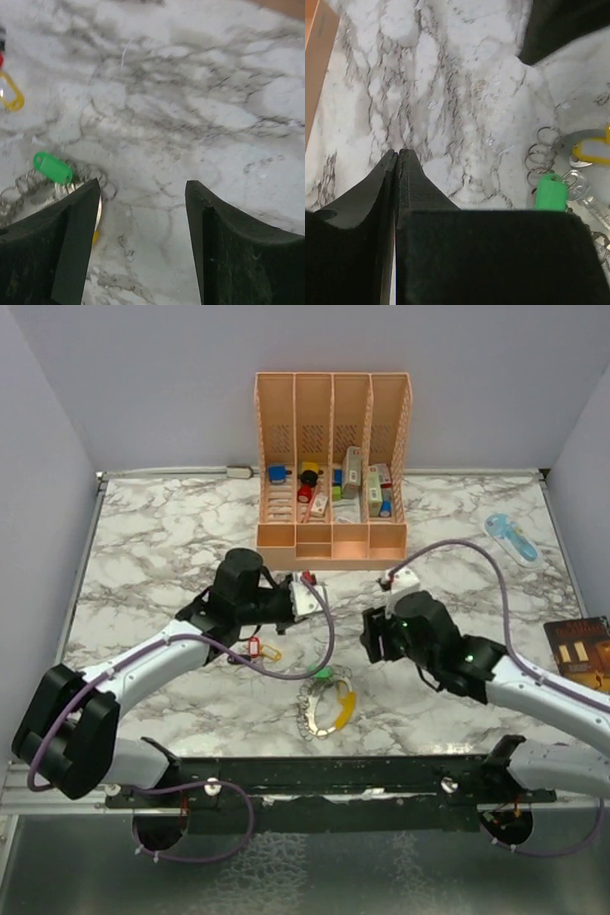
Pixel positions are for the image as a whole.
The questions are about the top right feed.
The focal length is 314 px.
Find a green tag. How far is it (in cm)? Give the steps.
Location: (549, 190)
Edges: (536, 190), (568, 192)
Span in pixels = sqrt((568 - 536)**2 + (192 - 190)**2) = 32 px
Real span ~ 2.3 cm
Depth = focal length * real span / span in pixels = 314 * 2.3 / 32 = 22.6 cm
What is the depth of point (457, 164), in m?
0.291
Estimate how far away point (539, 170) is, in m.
0.266
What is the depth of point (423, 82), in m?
0.328
